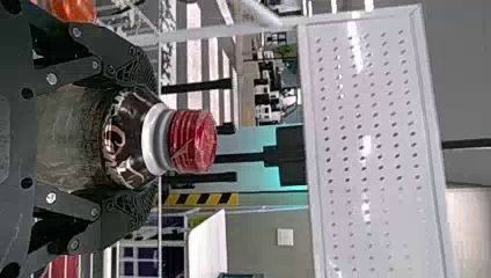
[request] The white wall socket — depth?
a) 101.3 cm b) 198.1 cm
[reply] b)
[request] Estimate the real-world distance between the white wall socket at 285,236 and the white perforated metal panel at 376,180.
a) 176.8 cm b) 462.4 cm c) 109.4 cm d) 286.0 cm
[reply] a)
